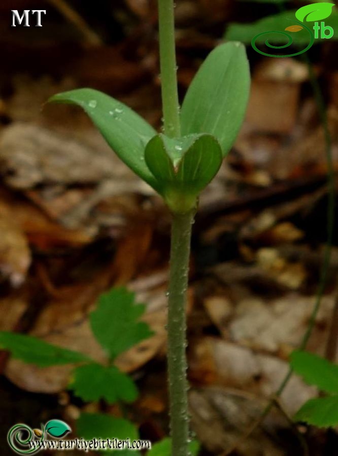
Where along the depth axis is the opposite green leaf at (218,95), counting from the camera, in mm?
162 mm.
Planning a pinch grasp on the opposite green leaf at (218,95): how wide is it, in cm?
1.1 cm.
